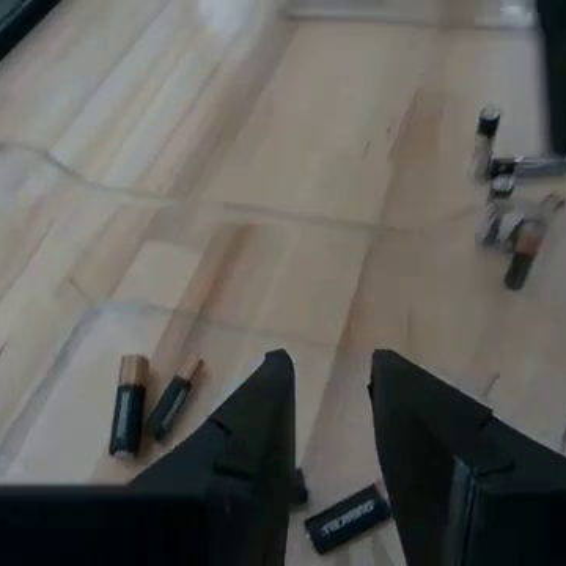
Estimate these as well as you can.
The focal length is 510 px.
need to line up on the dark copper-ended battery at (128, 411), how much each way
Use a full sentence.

The planar move that aligns the end effector with the dark copper-ended battery at (128, 411) is 8.0 cm to the left and 8.0 cm down.

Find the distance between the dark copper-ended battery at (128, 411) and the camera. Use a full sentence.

Along the camera's viewing axis, the dark copper-ended battery at (128, 411) is 23.7 cm out.

